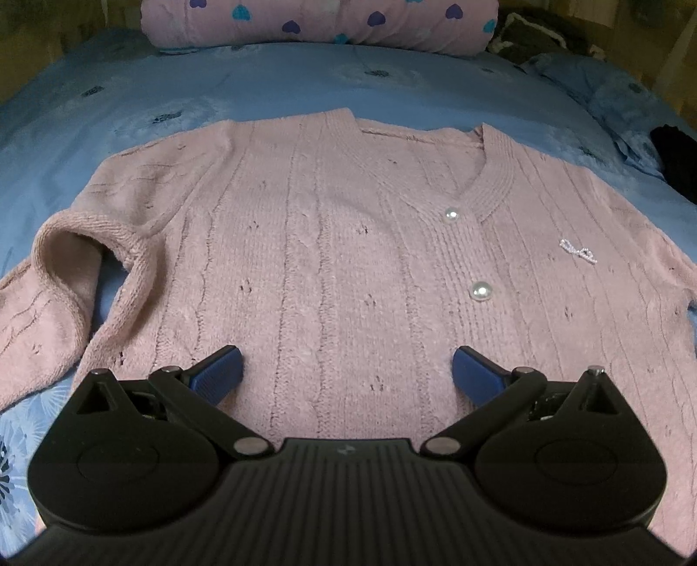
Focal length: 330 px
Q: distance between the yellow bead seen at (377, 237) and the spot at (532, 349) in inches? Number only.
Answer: Not in frame.
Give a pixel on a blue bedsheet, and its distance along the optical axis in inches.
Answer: (217, 87), 16.2 inches
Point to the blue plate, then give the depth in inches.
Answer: Not in this picture.
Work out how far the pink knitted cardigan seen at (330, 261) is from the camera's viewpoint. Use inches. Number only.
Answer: 7.7
